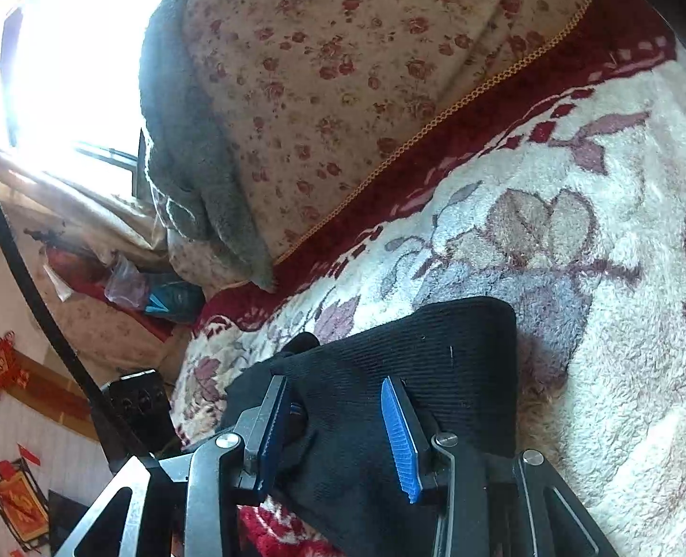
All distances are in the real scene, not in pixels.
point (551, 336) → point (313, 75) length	414 millimeters
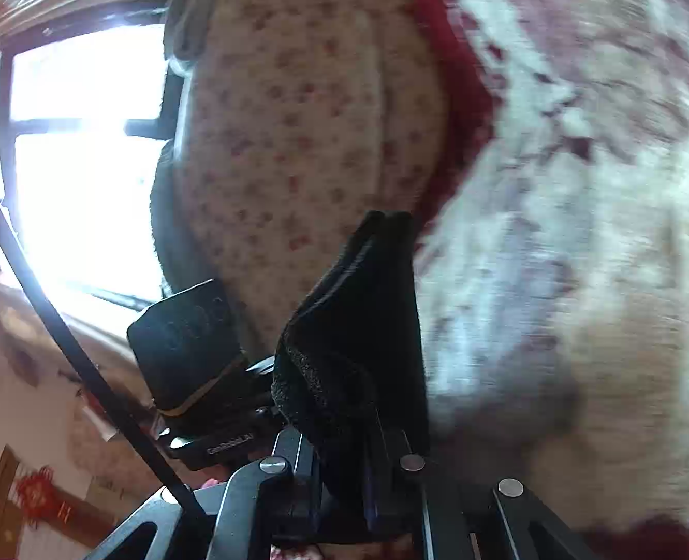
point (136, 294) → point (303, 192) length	1472 millimeters
